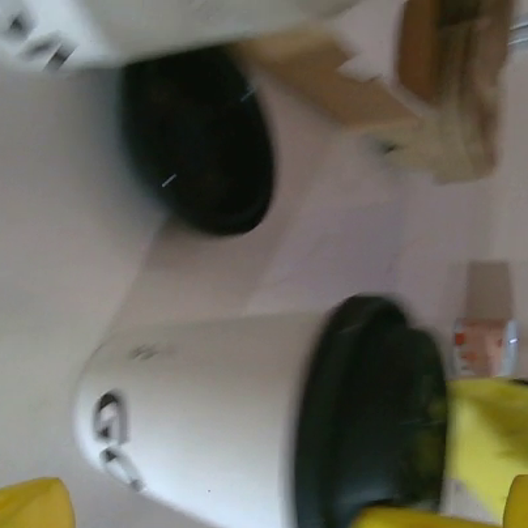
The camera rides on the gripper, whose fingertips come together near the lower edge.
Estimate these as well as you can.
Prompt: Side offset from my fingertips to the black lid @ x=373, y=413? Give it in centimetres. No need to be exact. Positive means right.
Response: 2

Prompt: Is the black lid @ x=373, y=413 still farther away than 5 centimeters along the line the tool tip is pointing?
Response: No

